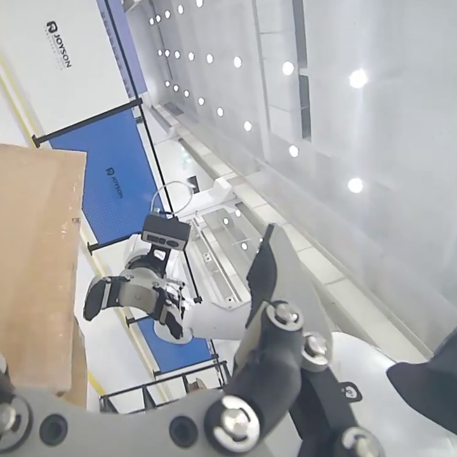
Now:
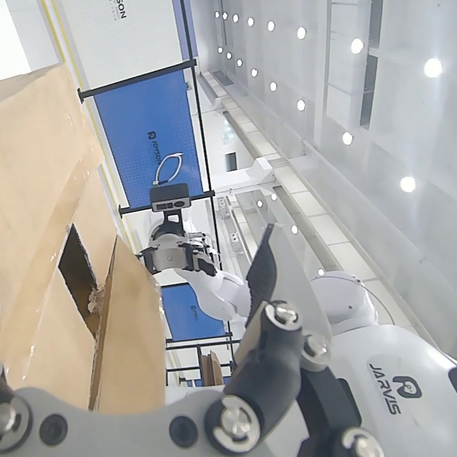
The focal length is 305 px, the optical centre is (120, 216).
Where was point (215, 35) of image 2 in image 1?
[161, 71]
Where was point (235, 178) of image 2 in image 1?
[199, 200]
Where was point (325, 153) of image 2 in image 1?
[276, 166]
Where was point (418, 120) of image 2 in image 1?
[353, 127]
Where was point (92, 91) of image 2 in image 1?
[48, 136]
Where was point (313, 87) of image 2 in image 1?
[256, 108]
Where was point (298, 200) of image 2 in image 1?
[260, 214]
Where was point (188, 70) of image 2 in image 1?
[136, 107]
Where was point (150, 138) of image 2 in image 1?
[109, 174]
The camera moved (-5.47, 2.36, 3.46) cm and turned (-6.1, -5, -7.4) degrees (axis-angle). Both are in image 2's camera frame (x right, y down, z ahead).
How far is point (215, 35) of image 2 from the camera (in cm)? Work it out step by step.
In image 1: (161, 71)
Lens distortion: small
Corrected for the turn = (161, 71) rotated by (6.1, 5, 7.4) degrees = (214, 35)
Shift in x = 214 - 215 = -1 px, too small to triangulate
Estimated depth: about 617.9 cm
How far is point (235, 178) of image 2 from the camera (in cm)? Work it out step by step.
In image 1: (199, 200)
Lens distortion: small
Corrected for the turn = (199, 200) rotated by (6.1, 5, 7.4) degrees = (233, 179)
Shift in x = 233 - 235 = -2 px, too small to triangulate
Estimated depth: about 614.9 cm
